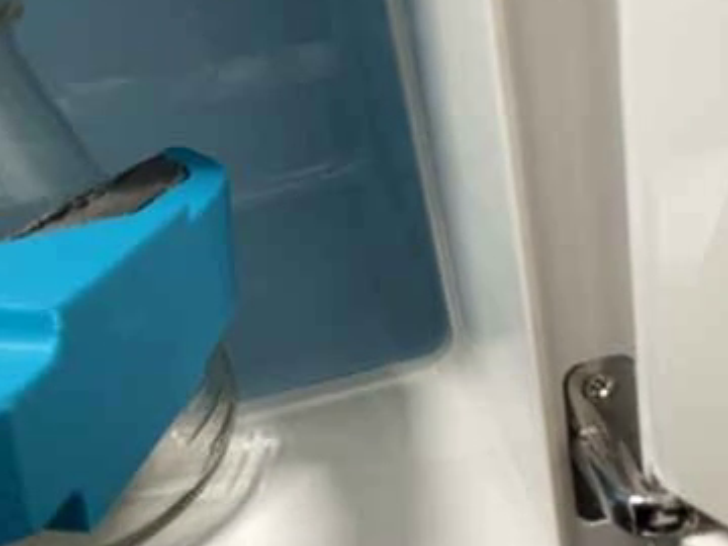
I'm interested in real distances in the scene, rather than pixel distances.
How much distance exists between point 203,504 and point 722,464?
4.87 inches

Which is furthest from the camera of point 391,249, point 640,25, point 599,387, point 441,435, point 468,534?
point 391,249

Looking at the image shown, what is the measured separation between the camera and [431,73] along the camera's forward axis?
0.559ft

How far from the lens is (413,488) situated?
193 mm

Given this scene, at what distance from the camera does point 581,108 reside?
0.119 m

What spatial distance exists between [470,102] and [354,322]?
0.108m

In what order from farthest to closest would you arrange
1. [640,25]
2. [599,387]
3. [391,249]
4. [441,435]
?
[391,249]
[441,435]
[599,387]
[640,25]

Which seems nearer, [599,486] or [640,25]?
[640,25]

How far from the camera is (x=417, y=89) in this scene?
190mm

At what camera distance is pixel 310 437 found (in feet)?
0.702

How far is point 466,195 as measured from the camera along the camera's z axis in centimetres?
16.7

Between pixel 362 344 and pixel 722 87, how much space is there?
0.153 metres

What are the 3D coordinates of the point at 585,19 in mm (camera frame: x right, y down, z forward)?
(28, -32, 113)

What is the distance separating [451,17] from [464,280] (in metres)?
0.069

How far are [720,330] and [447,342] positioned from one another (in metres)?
0.116

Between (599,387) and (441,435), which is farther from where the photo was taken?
(441,435)

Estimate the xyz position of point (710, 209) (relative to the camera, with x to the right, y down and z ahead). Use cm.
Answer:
(4.2, -0.8, 10.5)

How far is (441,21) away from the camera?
147 mm

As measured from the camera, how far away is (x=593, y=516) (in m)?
0.153

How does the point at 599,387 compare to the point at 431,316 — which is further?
the point at 431,316

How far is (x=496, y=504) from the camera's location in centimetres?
18.0

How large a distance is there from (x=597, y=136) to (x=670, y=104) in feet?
0.054

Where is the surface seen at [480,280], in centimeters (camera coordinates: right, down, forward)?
(2.3, 0.1, 17.3)
